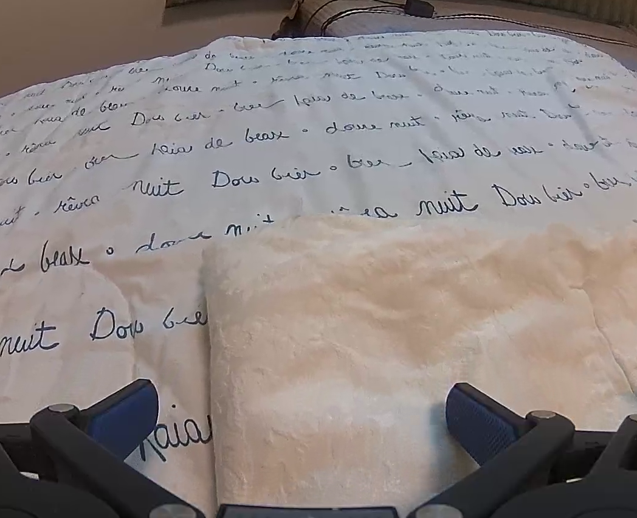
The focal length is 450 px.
the spot at pixel (x=172, y=12) or the spot at pixel (x=558, y=357) farther away ... the spot at pixel (x=172, y=12)
the spot at pixel (x=625, y=78) depth ... 563 mm
farther-by the spot at pixel (x=385, y=227) vs the spot at pixel (x=295, y=423) ... 63 mm
the spot at pixel (x=16, y=372) range from camera ... 187 mm
the spot at pixel (x=118, y=58) depth estimate ... 1197 mm
3D distance between the spot at pixel (x=558, y=357) and the spot at pixel (x=295, y=423) ... 117 mm
